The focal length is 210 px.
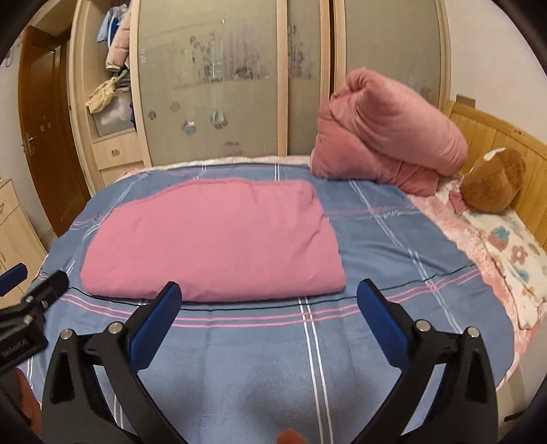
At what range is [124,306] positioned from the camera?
1.118ft

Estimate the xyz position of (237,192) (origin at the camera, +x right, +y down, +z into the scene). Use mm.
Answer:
(-81, -76, 501)

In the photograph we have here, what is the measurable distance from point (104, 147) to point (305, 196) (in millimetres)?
1384

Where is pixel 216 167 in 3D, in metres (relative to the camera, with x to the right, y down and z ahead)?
(-0.248, -0.259, 0.907)

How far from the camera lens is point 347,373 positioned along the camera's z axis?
0.848 ft

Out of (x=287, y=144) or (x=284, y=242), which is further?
(x=287, y=144)

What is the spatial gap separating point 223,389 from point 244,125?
1.104m

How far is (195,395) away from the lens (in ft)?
0.748

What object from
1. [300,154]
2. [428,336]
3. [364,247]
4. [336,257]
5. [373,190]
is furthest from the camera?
[300,154]

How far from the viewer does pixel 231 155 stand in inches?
44.04

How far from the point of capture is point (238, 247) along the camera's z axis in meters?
0.392

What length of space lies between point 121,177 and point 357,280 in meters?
1.162

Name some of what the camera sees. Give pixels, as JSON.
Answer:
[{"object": "wooden headboard", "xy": [496, 143]}]

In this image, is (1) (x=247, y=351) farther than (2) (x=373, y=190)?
No

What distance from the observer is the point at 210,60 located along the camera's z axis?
78.5 cm

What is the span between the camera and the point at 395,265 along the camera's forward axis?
1.429 feet

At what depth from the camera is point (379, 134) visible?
624mm

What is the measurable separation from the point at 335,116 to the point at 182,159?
0.855m
